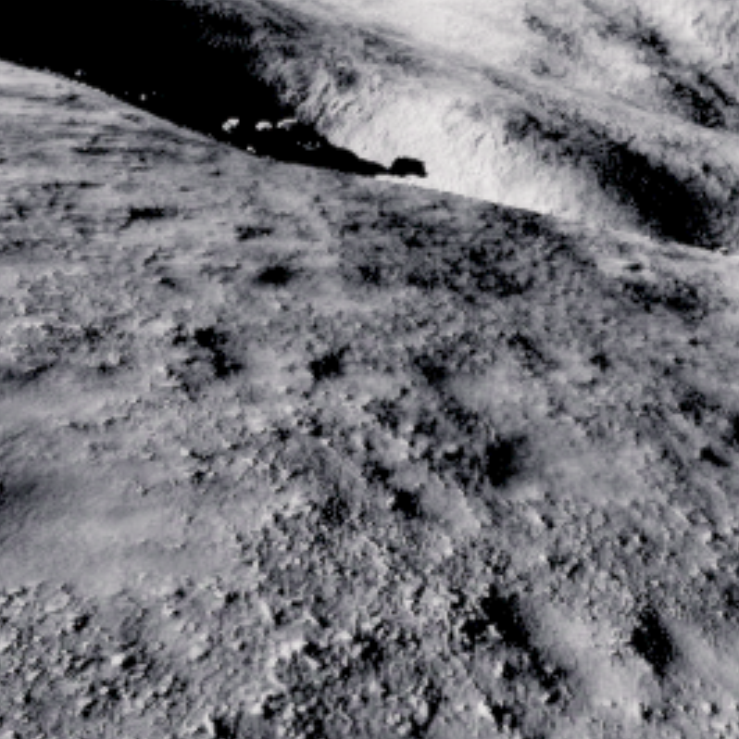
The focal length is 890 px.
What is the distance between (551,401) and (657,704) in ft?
15.0

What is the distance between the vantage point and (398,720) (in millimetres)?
4458

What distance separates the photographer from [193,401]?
725 centimetres

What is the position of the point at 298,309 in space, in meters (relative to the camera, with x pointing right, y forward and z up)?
(-0.67, 9.78, 0.61)

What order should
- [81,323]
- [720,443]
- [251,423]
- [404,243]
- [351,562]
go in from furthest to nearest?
[404,243] > [720,443] > [81,323] > [251,423] > [351,562]

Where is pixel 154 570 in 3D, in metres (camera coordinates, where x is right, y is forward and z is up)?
(-1.12, 5.13, -1.11)

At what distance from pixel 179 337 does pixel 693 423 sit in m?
5.63

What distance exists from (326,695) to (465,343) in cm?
619

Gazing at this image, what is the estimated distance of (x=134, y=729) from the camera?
13.2ft

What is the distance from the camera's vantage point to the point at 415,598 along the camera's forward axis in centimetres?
548

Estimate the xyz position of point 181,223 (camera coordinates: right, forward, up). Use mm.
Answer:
(-2158, 11506, 1745)

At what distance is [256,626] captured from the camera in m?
4.89

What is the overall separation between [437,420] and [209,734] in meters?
4.33

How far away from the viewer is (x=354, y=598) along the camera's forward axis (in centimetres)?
535

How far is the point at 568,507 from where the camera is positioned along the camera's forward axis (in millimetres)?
7093

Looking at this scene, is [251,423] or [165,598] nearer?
[165,598]

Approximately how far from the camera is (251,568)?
5.39m

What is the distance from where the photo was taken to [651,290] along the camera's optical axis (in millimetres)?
15877

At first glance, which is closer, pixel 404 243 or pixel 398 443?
pixel 398 443

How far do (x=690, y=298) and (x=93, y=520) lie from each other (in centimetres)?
1339

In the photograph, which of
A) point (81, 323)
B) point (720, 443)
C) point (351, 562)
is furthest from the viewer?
point (720, 443)

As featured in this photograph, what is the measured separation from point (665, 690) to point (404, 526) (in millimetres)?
2078

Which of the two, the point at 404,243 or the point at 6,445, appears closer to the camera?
the point at 6,445
